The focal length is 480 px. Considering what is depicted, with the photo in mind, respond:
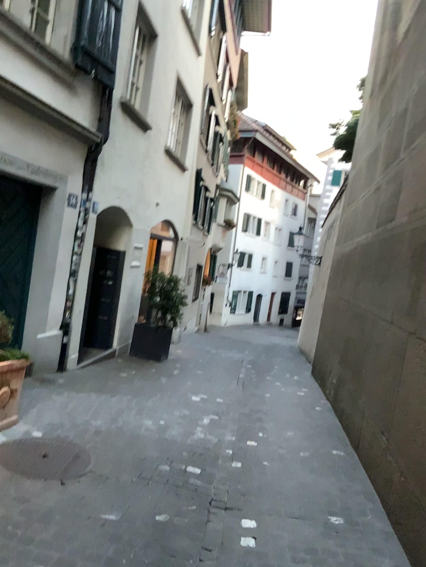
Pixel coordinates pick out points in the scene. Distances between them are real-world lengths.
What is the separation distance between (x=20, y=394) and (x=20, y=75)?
3044mm

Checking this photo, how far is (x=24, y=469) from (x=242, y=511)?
57.3 inches

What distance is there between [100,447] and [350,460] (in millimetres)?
2247

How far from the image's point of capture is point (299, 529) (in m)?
2.96

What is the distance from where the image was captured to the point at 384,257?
4.91 meters

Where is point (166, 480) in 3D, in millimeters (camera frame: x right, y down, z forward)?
(-325, 1447, 3383)

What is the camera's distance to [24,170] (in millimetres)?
4750

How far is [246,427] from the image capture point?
16.3 ft

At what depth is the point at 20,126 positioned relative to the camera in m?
4.66

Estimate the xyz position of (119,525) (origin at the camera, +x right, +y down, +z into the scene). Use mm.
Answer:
(-519, 1393, 2674)

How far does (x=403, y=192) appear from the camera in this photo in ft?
15.0

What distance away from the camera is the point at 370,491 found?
3695mm

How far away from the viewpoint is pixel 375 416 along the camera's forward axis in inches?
160

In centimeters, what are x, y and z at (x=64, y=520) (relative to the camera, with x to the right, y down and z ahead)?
(-81, 134, 261)

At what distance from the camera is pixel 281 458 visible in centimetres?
419

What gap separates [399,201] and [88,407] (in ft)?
12.1
